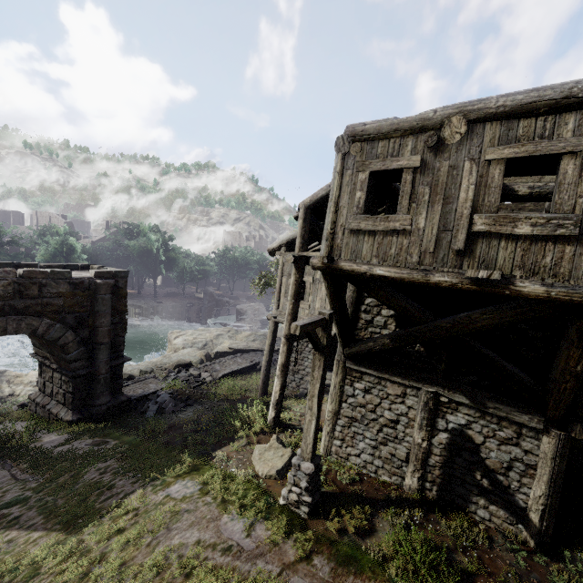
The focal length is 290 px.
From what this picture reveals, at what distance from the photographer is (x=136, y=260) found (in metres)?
48.1

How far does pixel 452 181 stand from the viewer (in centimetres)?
530

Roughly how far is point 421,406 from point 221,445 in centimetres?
634

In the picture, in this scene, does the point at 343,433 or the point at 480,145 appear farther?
the point at 343,433

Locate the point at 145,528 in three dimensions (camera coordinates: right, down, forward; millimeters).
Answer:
(-2984, 4843, 5949)

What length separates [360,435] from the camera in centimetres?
846

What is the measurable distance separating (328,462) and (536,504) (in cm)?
487

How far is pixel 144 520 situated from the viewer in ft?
20.5

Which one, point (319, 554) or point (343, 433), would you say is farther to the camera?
point (343, 433)

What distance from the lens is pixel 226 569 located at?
517cm

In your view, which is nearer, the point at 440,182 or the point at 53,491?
the point at 440,182

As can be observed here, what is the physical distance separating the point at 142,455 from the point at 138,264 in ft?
152

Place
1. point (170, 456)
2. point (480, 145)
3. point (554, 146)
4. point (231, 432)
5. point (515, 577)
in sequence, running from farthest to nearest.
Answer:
point (231, 432) > point (170, 456) > point (515, 577) > point (480, 145) > point (554, 146)

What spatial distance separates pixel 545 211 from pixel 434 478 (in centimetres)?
954

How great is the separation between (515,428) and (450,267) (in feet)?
13.8

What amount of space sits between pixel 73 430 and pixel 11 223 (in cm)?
8616

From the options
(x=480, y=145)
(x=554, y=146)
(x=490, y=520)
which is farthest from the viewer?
(x=490, y=520)

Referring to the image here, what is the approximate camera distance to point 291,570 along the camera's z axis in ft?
17.2

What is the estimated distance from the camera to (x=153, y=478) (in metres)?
7.51

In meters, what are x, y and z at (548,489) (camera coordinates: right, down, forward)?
(5.36, 4.13, 6.07)

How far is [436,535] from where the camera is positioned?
20.9 feet

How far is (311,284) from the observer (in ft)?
40.9

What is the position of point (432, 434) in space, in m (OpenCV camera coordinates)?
(3.57, 3.64, 7.39)
